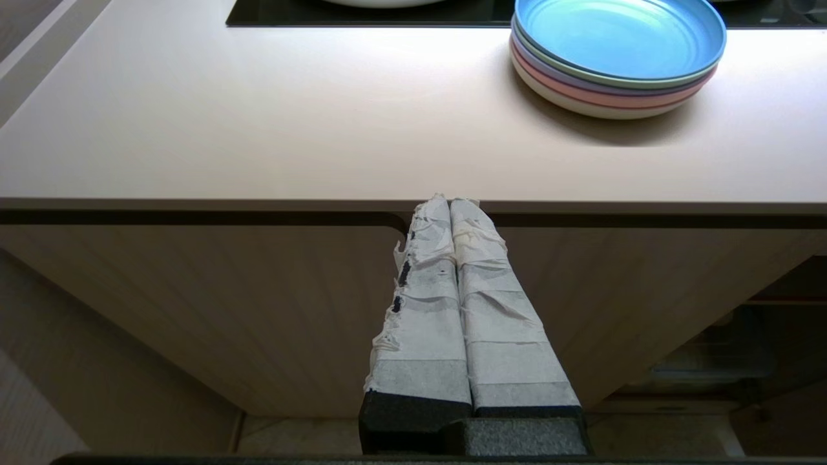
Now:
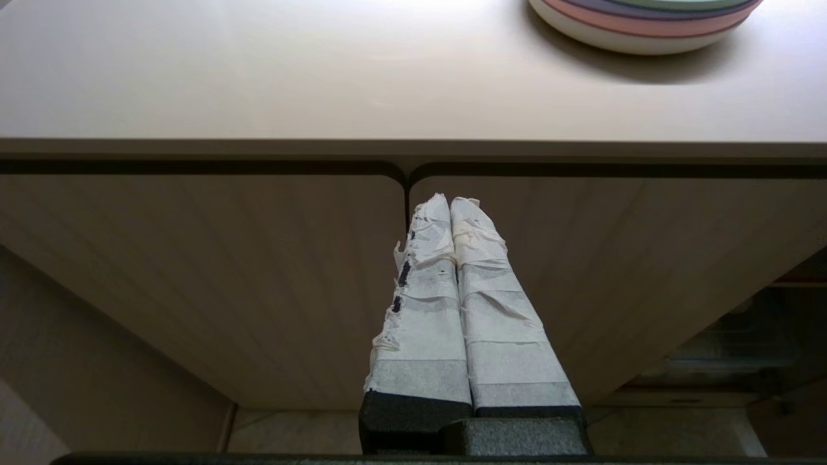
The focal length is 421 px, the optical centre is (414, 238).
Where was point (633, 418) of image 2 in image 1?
[622, 425]
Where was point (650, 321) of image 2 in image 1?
[630, 340]
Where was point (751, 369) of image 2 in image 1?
[730, 380]
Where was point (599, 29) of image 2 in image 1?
[574, 99]
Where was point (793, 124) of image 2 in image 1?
[737, 185]
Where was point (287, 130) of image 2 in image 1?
[306, 190]
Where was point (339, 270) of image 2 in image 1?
[347, 298]
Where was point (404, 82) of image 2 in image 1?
[406, 144]
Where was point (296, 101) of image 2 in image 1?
[313, 162]
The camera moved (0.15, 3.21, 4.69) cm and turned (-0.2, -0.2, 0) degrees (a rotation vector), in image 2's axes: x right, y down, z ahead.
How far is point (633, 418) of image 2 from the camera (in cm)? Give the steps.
Match in image 1: (622, 425)
Lens distortion: small
Corrected for the turn = (622, 425) rotated by (0.2, 0.2, 0) degrees = (624, 424)
Shift in x = 624 - 633 = -9 px, too small to triangulate
Estimated depth ≈ 94.6 cm
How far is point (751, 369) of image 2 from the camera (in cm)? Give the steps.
Match in image 1: (730, 380)
Lens distortion: small
Corrected for the turn = (730, 380) rotated by (0.2, 0.2, 0) degrees = (732, 379)
Shift in x = 732 - 751 = -19 px
Pixels from centre = 732 - 414 = 318 px
Depth = (focal length · move right - pixels from centre · move ahead) / shift = (421 · 0.15 - 318 · 4.69) / (-19) = (63.15 - 1491.42) / (-19) = -1428.27 / (-19) = 75.2 cm
